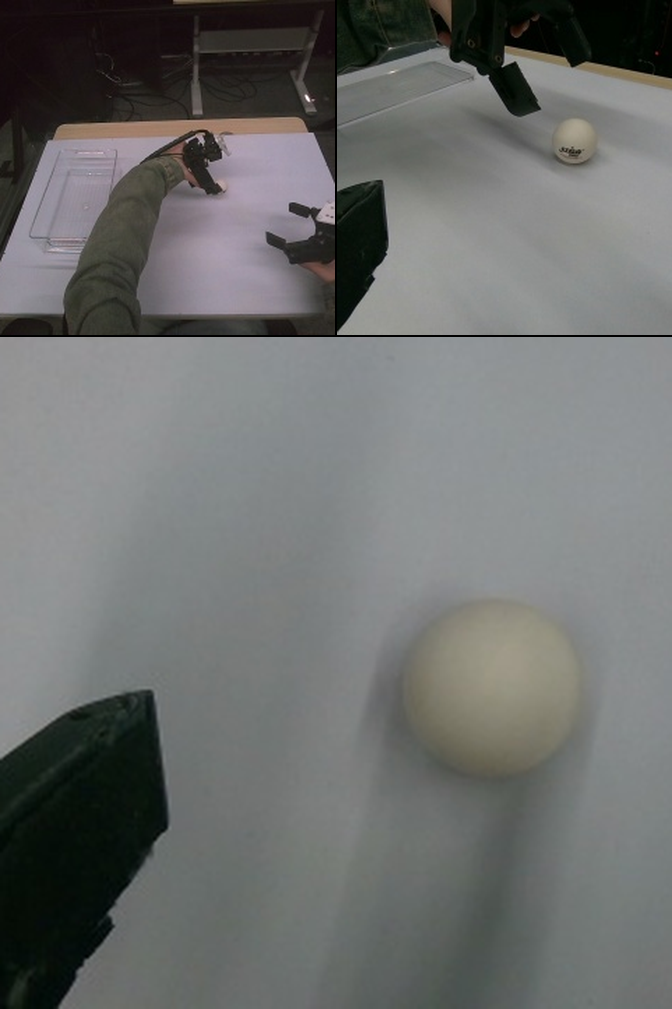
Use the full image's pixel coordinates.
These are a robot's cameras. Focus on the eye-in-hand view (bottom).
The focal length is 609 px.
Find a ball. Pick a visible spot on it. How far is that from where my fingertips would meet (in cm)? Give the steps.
Where the fingertips would meet: pixel (461, 708), depth ≈ 11.2 cm
Ball: pixel (491, 685), depth ≈ 12.4 cm
Ahead = object depth − fingertip depth = 12.4 − 11.2 = 1.2 cm
Right of the fingertips ≈ 0.7 cm
Down from the fingertips ≈ -0.4 cm
Total distance = √(ahead² + right² + down²) = √(1.2² + 0.7² + (-0.4)²) = 1.4 cm
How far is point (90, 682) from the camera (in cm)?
17.7
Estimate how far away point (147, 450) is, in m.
0.19
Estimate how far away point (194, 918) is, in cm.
16.0
